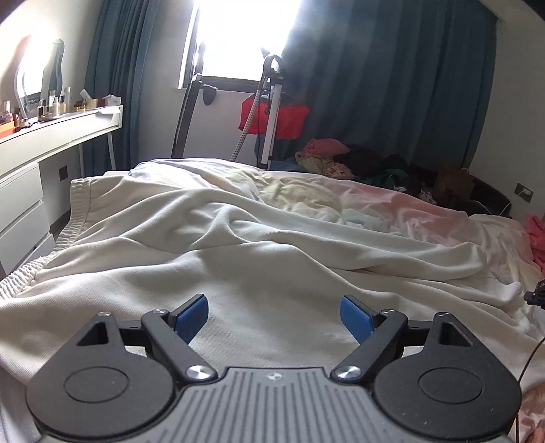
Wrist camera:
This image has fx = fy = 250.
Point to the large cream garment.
(238, 258)
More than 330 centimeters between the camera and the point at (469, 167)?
no
